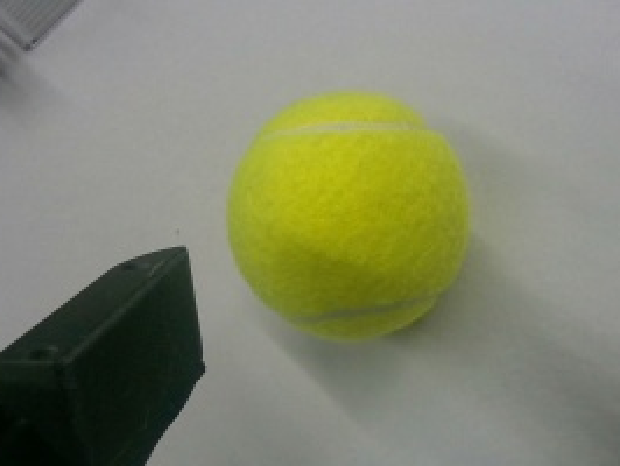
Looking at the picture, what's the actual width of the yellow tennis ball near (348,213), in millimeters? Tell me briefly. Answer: 58 mm wide.
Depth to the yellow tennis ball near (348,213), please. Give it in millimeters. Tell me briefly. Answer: 109 mm or so.
